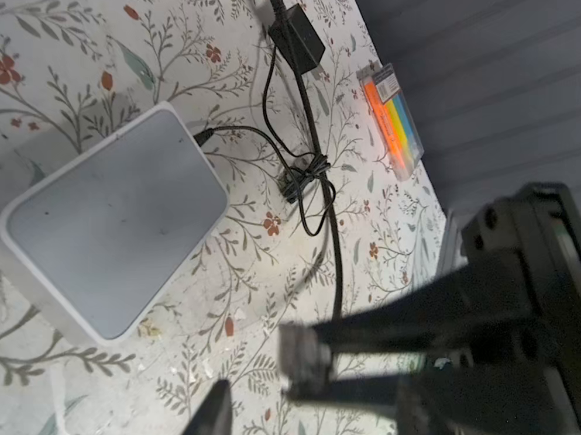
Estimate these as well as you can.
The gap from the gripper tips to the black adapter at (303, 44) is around 12 inches.
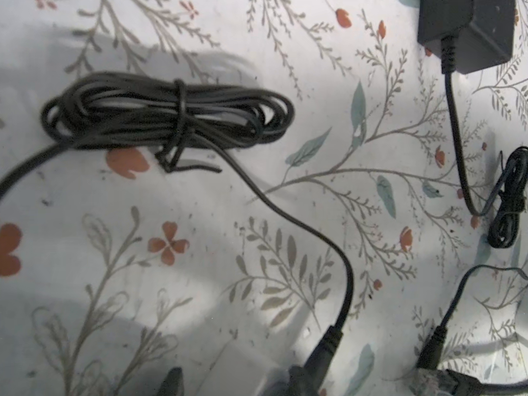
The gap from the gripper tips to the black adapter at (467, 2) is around 7 inches.
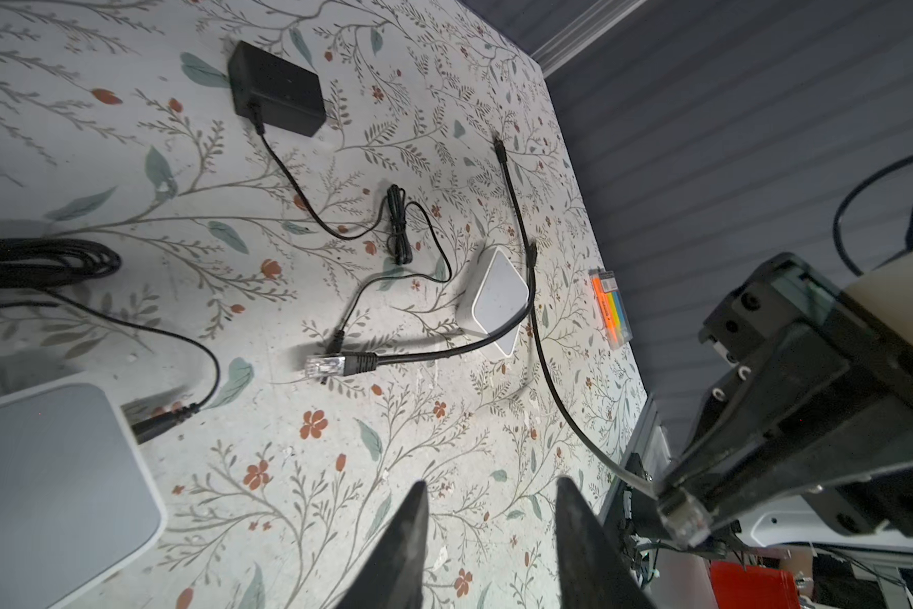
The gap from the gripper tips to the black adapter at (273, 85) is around 10 inches.
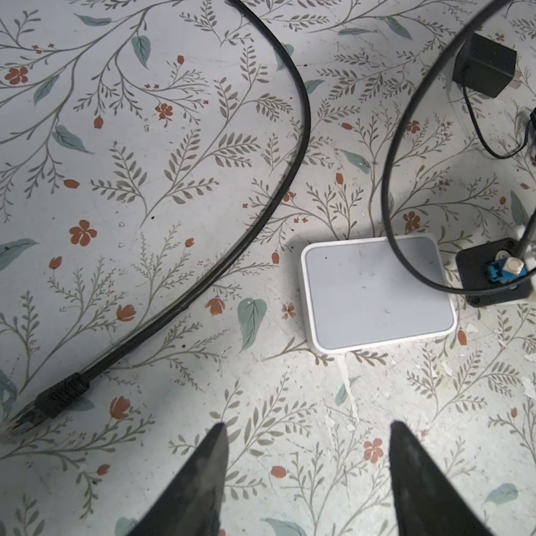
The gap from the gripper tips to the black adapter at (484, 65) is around 13 inches.
